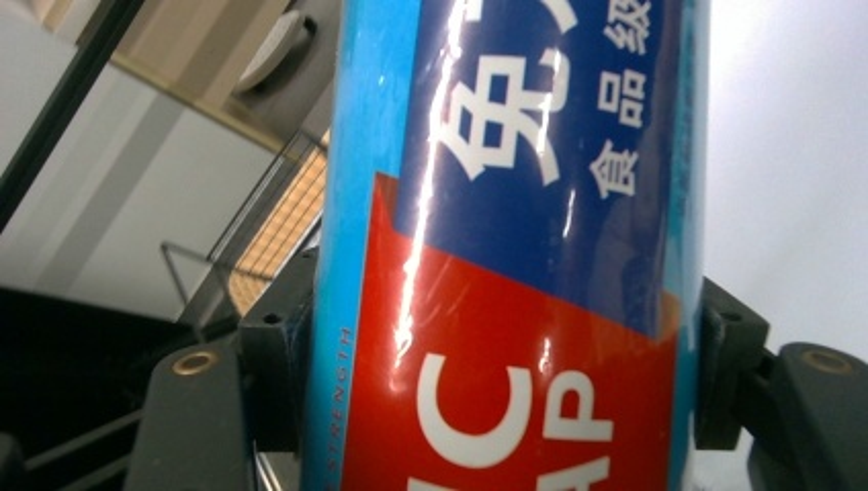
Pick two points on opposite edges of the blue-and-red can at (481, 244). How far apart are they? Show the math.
Real size ≈ 5.7 cm
Endpoints: (322, 241), (697, 249)
Size in the image = sqrt((697 - 322)^2 + (249 - 241)^2) = 375 px
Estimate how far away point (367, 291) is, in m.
0.063
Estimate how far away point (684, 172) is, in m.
0.064
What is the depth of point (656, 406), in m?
0.063
